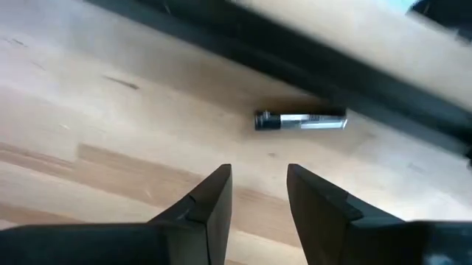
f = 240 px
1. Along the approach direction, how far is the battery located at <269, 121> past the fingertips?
0.013 meters
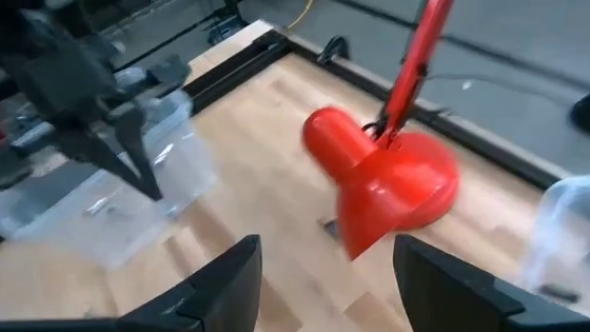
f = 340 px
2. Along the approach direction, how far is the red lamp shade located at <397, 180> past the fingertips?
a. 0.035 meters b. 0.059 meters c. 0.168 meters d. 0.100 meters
c
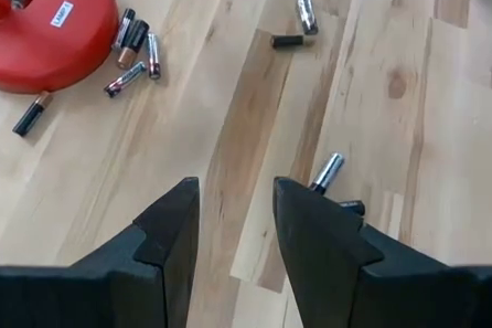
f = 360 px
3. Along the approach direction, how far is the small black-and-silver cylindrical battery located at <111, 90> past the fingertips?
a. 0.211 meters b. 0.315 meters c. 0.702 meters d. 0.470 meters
a
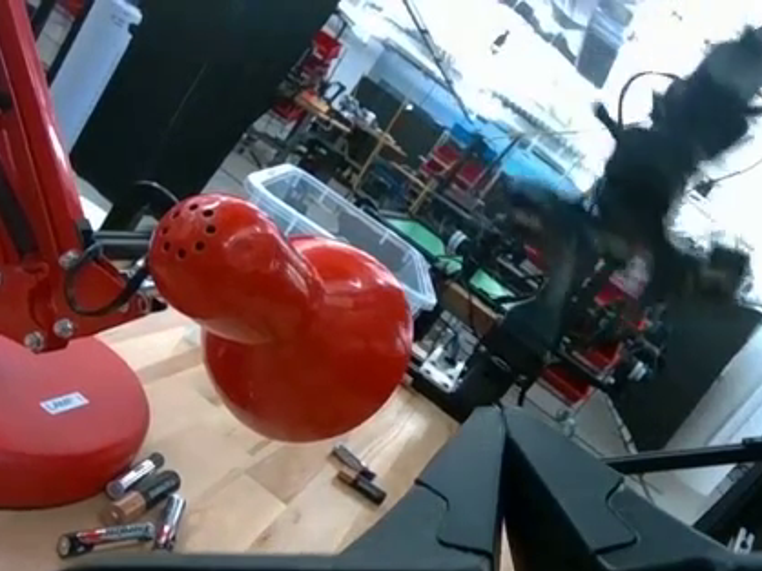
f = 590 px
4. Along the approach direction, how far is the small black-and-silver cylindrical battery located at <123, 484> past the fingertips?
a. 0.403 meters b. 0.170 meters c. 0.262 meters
b
